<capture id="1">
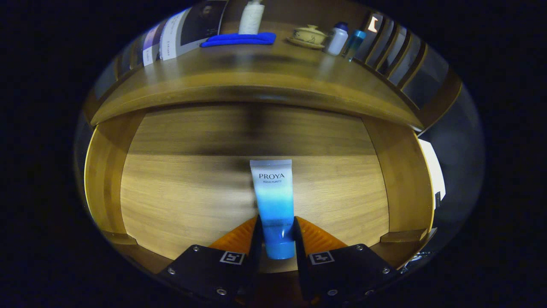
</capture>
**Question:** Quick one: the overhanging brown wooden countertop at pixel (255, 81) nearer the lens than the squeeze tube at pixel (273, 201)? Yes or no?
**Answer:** Yes.

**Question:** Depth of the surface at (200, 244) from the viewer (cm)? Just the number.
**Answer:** 12.2

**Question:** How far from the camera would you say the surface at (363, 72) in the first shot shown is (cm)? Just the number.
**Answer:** 18.9

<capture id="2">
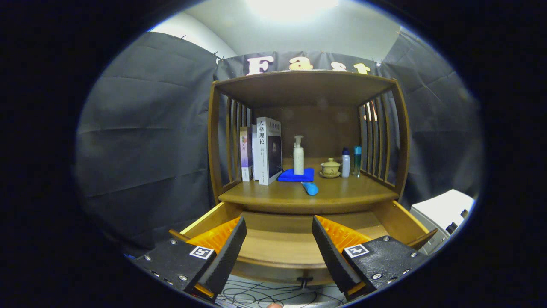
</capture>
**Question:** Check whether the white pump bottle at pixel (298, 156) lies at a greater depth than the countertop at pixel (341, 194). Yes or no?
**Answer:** Yes.

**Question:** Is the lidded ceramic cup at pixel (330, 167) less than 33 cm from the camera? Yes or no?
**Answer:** No.

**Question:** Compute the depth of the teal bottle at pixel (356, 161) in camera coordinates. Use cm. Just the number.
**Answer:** 52.8

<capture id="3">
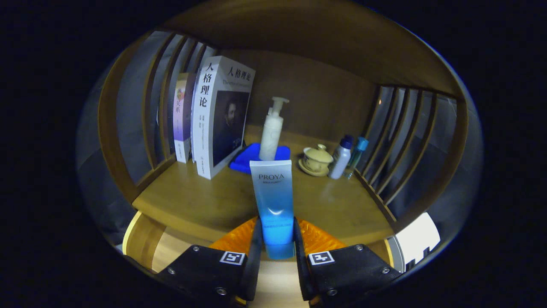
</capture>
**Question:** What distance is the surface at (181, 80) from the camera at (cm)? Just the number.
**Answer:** 18.0

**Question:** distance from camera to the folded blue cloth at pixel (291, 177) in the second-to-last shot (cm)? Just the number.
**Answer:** 52.6

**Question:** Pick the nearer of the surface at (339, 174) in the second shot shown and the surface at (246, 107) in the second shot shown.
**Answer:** surface at (339, 174) in the second shot shown

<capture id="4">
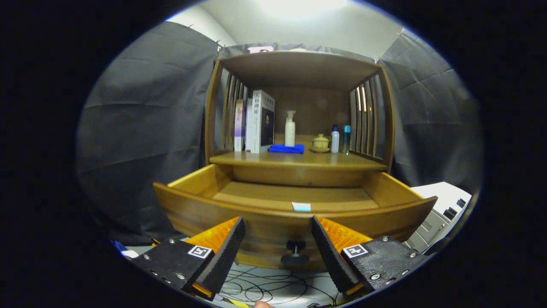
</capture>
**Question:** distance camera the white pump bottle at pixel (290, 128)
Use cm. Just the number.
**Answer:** 56.9

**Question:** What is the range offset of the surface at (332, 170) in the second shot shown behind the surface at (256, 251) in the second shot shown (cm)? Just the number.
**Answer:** 24.8

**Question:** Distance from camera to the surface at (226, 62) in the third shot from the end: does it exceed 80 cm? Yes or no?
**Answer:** Yes.

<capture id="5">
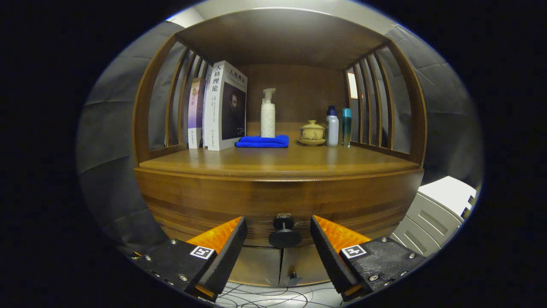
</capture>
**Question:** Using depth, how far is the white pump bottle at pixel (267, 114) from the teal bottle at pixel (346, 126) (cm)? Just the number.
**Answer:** 25.2

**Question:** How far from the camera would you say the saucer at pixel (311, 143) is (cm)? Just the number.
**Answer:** 38.3

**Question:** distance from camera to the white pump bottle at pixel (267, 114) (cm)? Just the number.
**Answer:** 37.9

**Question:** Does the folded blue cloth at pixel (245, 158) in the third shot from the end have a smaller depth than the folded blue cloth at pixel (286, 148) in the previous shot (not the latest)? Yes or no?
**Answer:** Yes.

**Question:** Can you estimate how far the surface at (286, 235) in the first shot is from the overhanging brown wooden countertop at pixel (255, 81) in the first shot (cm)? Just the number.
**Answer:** 15.6

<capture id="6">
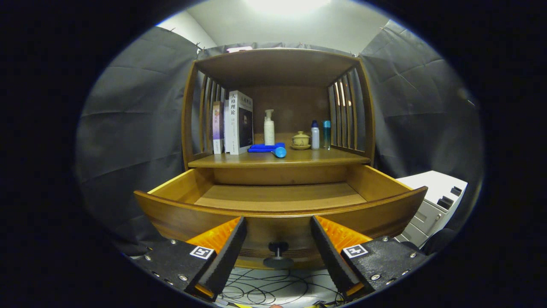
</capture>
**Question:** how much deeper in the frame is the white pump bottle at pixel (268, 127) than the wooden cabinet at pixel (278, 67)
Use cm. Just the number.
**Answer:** 14.6

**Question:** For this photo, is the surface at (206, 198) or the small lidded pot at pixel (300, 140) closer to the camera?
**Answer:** surface at (206, 198)

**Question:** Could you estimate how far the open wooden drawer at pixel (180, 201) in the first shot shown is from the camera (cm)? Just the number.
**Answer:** 14.3

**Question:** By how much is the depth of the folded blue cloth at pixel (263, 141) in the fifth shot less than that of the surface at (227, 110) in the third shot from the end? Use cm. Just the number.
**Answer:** 9.3

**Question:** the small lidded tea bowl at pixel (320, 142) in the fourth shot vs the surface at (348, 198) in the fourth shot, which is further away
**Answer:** small lidded tea bowl at pixel (320, 142) in the fourth shot

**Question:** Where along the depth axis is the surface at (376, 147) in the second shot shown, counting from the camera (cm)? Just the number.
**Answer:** 43.8

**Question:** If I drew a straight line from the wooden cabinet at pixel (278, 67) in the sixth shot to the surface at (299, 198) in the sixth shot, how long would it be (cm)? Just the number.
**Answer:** 52.3

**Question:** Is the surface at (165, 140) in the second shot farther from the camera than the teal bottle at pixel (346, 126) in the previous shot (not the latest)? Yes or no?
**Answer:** Yes.

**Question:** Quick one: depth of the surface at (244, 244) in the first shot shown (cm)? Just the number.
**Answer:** 8.2

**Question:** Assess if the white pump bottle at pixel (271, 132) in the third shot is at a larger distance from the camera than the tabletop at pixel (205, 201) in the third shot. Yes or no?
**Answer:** Yes.

